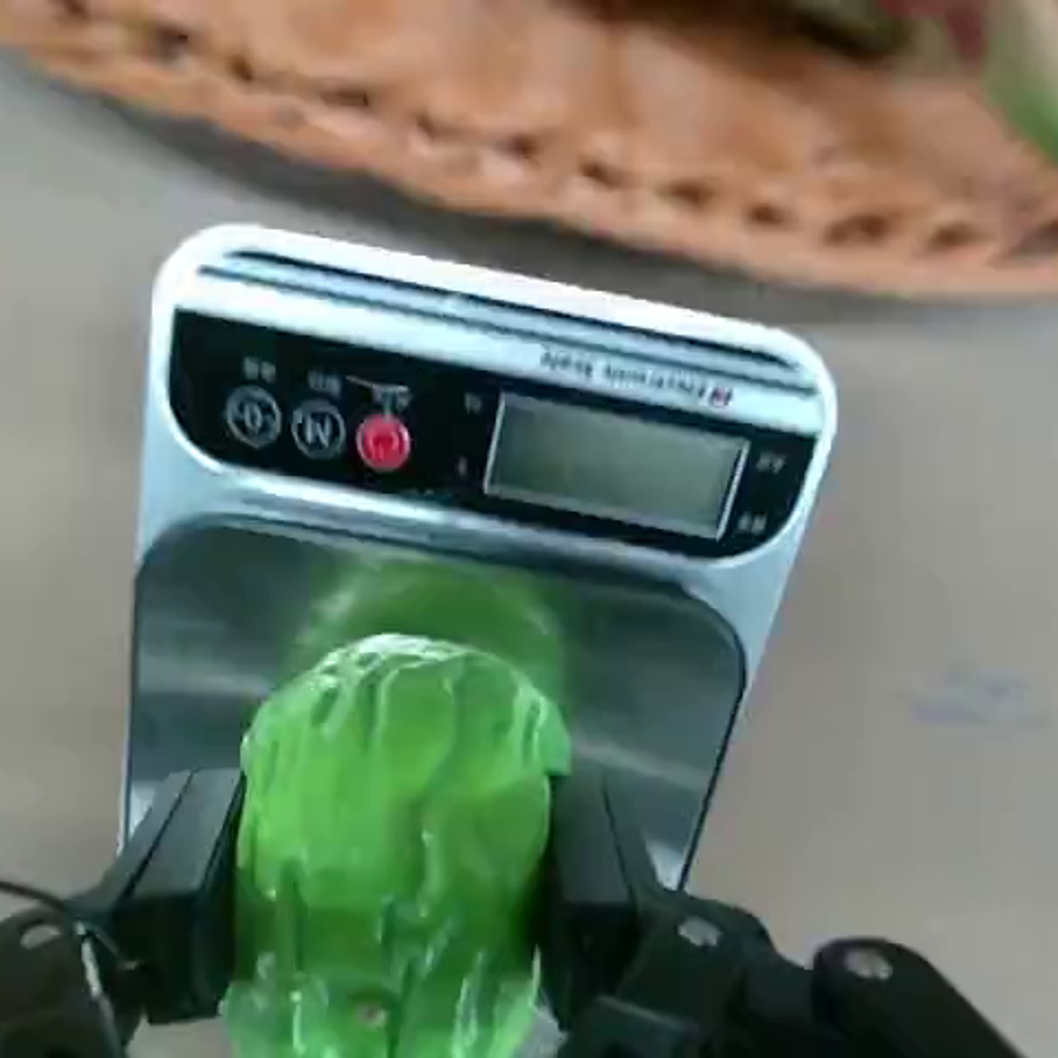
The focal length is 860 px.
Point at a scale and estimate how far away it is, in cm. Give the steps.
Location: (552, 474)
Edge pixels: (140, 523), (783, 586)
Apparent size = sqrt((783 - 140)^2 + (586 - 523)^2) = 646 px
Actual size: about 14.7 cm
Depth = focal length * actual size / apparent size = 860 * 14.7 / 646 = 19.6 cm
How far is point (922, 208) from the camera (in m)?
0.13
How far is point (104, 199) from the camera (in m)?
0.19
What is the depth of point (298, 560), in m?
0.19
